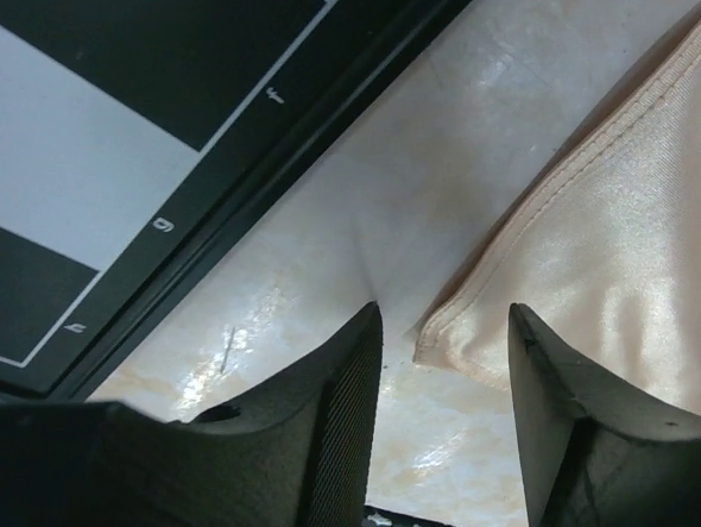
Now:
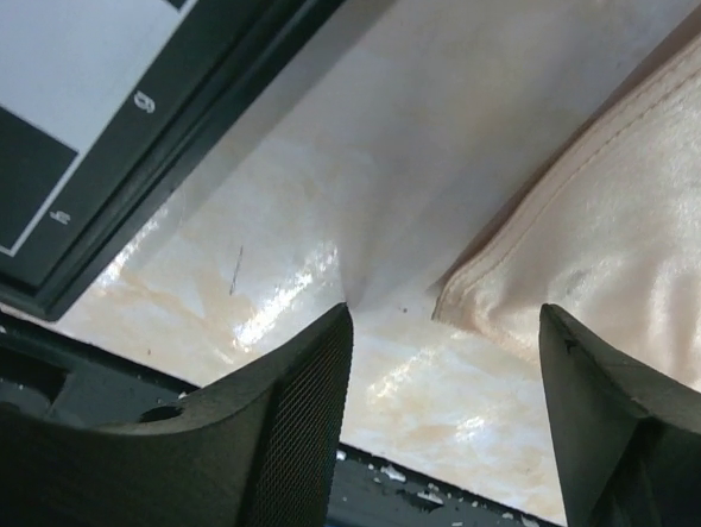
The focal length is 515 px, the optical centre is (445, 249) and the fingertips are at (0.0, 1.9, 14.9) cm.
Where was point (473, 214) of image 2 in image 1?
[442, 269]
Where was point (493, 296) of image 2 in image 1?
[466, 334]
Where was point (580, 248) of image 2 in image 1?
[538, 283]
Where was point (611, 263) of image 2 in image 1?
[565, 293]
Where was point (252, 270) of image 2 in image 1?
[242, 348]
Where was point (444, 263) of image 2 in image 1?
[419, 310]
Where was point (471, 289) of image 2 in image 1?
[445, 330]
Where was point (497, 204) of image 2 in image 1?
[462, 256]
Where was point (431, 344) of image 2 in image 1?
[411, 394]
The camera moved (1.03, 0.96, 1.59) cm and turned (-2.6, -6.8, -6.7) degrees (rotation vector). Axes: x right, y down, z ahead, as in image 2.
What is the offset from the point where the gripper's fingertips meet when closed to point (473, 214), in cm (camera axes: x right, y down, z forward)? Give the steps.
In image 1: (442, 269)
Lens distortion: small
Corrected for the turn = (442, 269) rotated by (2.6, 6.8, 6.7) degrees = (502, 249)
Parallax in y = 249 - 214 = 35 px
Pixels from centre = 249 - 249 = 0 px
Depth = (focal length × move down - pixels from centre × move ahead) / parallax = (515 × 0.96 - 0 × 1.59) / 35 = (494.4 - 0) / 35 = 494.4 / 35 = 14.1 cm
Right of the camera = (x - centre x) × depth / focal length = (473 - 445) × 14.1 / 515 = 0.8 cm
Down from the camera = (y - centre y) × depth / focal length = (214 - 249) × 14.1 / 515 = -1.0 cm
Offset = (right, down, depth) - fingertips = (0.8, -1.0, 14.1) - (0.0, 1.9, 14.9) = (0.8, -2.9, -0.8) cm
Between the fingers? no
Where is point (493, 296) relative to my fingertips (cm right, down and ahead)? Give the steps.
In image 1: (466, 334)
Lens distortion: small
Corrected for the turn = (466, 334) rotated by (2.6, 6.8, 6.7) degrees = (519, 316)
Parallax in x = 519 - 493 = 26 px
Pixels from centre = 519 - 445 = 74 px
Depth = (focal length × move right - pixels from centre × move ahead) / parallax = (515 × 1.03 - 74 × 1.59) / 26 = (530.45 - 117.66) / 26 = 412.79 / 26 = 15.9 cm
Right of the camera = (x - centre x) × depth / focal length = (493 - 445) × 15.9 / 515 = 1.5 cm
Down from the camera = (y - centre y) × depth / focal length = (296 - 249) × 15.9 / 515 = 1.5 cm
Offset = (right, down, depth) - fingertips = (1.5, 1.5, 15.9) - (0.0, 1.9, 14.9) = (1.5, -0.4, 1.0) cm
Between the fingers? maybe
